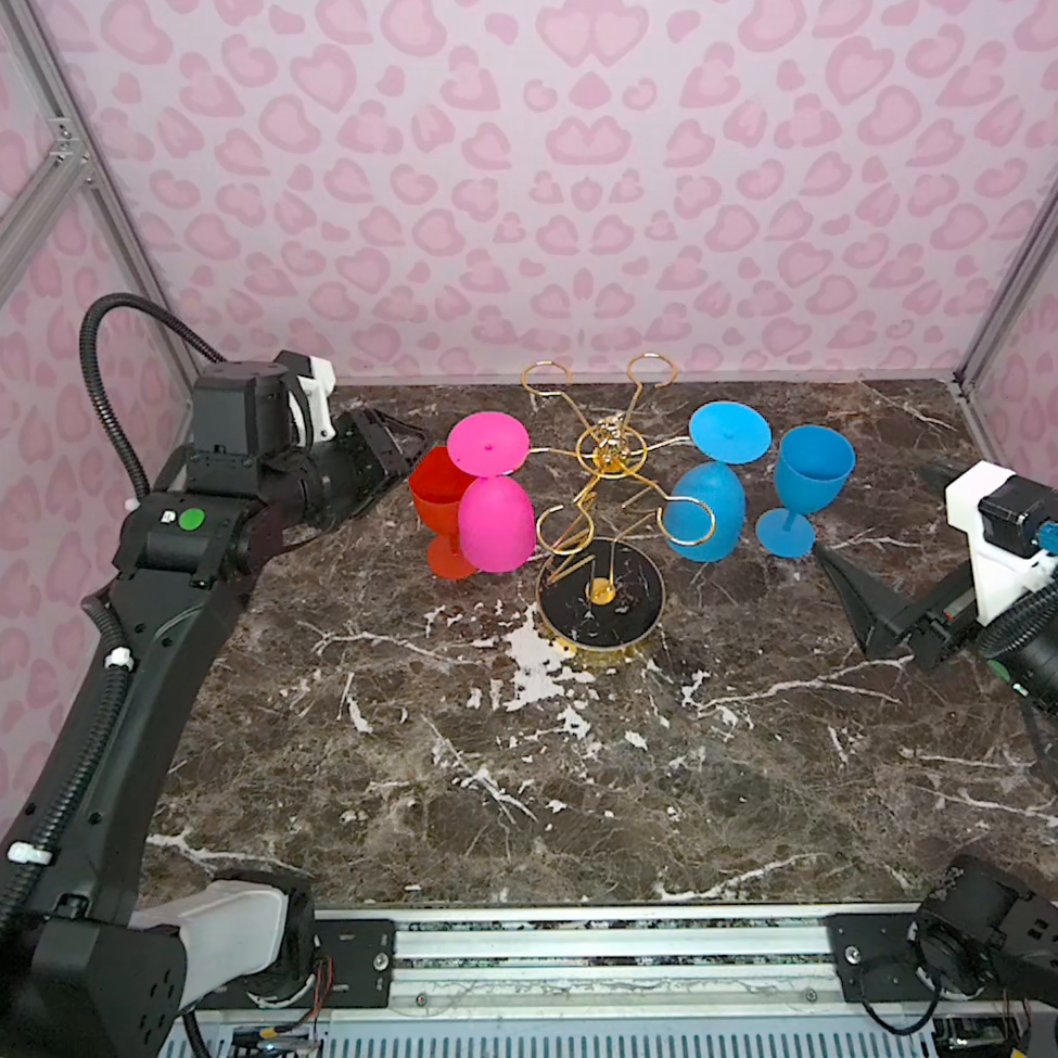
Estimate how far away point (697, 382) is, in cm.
124.5
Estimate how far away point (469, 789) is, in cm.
85.5
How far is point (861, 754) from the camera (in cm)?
87.3
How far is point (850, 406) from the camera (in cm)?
120.3
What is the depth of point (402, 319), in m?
1.18
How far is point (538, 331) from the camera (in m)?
1.20
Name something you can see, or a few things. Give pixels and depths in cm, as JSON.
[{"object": "pink plastic wine glass", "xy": [496, 535], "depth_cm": 86.6}, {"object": "gold wire glass rack", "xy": [599, 590], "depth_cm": 97.4}]
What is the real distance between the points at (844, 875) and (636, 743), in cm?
23.4
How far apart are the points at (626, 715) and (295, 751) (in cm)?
36.3
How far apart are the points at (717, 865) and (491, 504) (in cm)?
42.3
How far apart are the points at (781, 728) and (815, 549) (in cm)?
43.2
